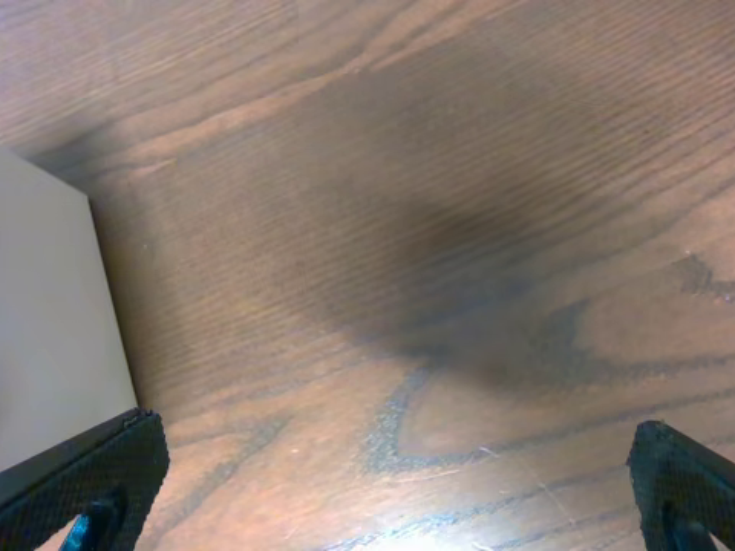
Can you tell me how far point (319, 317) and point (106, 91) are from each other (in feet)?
0.78

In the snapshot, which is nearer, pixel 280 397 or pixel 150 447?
pixel 150 447

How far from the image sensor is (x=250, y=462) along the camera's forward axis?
0.25 meters

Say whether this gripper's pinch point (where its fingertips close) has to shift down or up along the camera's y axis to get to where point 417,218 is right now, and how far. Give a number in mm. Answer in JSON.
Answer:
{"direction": "up", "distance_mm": 66}

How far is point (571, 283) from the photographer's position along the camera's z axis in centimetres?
23.9

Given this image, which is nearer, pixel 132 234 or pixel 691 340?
pixel 691 340

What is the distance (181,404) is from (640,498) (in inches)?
9.37

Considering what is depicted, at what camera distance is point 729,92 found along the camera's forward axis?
0.25 m

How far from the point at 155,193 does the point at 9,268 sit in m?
0.10

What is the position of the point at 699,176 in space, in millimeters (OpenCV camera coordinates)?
(166, -49, 238)

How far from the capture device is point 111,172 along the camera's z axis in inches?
13.19

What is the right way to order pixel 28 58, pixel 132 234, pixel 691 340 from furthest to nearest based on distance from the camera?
pixel 28 58
pixel 132 234
pixel 691 340

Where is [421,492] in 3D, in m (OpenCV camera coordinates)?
(0.025, 0.100, 0.229)

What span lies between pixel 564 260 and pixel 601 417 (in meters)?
0.08

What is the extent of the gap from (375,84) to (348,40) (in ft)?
0.14

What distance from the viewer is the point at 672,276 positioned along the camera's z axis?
0.23m

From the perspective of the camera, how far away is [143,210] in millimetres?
318

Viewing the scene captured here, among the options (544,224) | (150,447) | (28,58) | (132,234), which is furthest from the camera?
(28,58)

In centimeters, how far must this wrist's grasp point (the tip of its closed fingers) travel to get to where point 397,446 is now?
15.0

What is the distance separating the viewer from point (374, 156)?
0.29 meters

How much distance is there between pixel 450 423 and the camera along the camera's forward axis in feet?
0.77

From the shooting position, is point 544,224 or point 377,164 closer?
point 544,224

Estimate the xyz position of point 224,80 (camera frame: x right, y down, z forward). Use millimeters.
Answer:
(-95, -130, 335)

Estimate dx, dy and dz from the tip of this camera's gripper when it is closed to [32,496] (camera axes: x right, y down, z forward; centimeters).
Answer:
(-5.0, -0.5, -2.6)

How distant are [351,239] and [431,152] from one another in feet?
0.22

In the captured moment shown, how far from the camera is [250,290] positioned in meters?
0.28

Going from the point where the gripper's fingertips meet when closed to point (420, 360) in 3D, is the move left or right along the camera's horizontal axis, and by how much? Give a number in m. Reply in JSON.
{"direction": "right", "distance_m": 0.022}
